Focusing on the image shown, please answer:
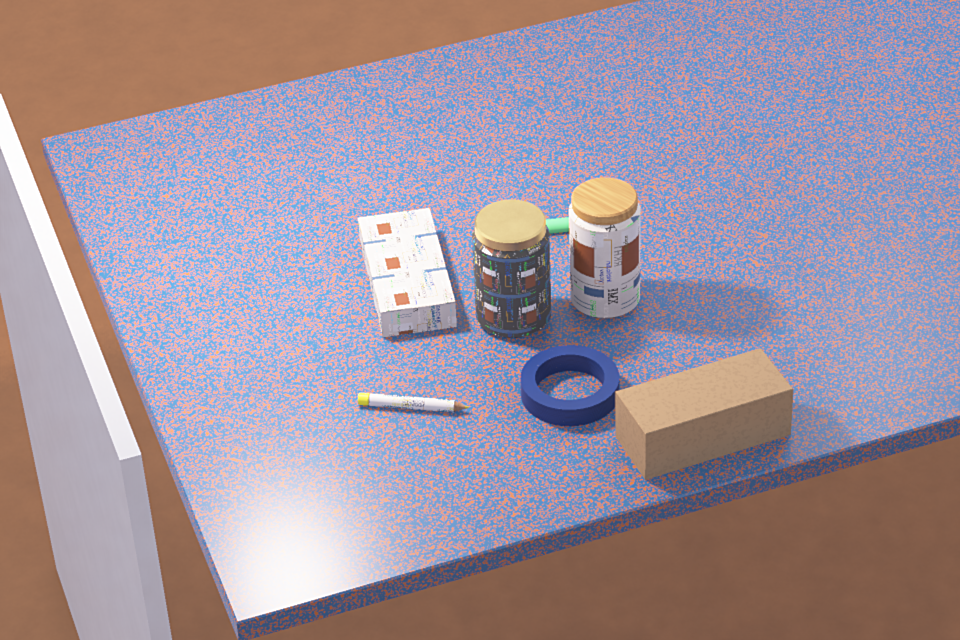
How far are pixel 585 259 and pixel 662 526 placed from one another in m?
0.937

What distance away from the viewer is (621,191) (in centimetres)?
272.8

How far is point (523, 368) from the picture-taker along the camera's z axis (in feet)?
8.825

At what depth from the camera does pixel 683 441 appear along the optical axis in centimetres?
256.7

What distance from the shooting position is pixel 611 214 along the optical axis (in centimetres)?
269.6

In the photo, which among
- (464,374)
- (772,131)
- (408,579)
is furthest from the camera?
(772,131)

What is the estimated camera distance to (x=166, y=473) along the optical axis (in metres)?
3.714

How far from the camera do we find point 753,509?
3.607 m

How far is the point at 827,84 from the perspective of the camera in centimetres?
313.9

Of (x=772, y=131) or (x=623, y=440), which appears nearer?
(x=623, y=440)

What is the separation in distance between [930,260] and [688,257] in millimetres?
279

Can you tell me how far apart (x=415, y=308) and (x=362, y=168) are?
0.332 metres

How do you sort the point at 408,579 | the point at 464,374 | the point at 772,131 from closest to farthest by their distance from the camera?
the point at 408,579 < the point at 464,374 < the point at 772,131

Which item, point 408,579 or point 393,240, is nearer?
point 408,579

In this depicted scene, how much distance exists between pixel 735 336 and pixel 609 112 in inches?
18.34

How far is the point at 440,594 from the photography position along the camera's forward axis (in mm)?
3496

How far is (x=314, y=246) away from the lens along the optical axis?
114.73 inches

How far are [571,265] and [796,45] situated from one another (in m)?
0.616

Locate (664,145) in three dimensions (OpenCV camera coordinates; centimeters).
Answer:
(22.8, -21.6, 304.8)

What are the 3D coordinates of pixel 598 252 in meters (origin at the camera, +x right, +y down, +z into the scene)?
(0.131, -0.075, 2.724)

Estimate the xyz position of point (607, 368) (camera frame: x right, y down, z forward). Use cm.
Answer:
(13.9, 5.3, 268.5)

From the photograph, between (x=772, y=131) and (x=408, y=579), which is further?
(x=772, y=131)

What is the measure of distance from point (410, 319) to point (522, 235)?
0.174 meters
